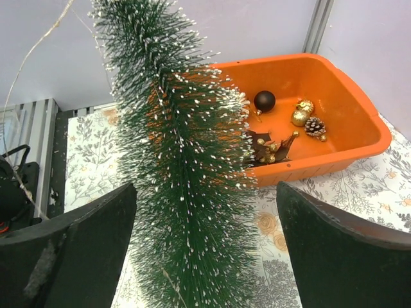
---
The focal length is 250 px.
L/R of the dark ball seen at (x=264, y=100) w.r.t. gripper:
Right
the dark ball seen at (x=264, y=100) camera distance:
549 millimeters
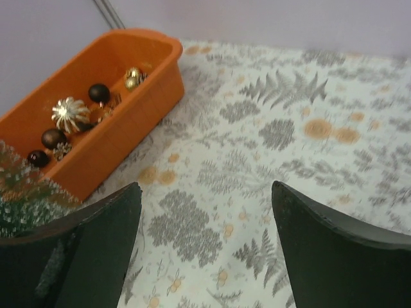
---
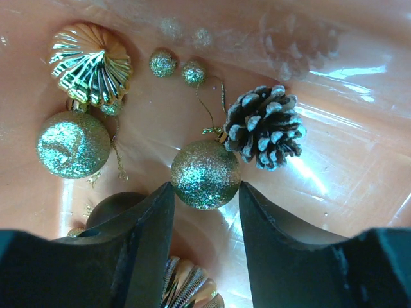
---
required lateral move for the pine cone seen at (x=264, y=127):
Right
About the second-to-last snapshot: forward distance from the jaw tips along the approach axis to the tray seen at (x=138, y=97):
249 millimeters
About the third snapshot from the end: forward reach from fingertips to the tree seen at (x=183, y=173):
16 millimeters
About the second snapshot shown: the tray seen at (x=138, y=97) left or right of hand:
Left
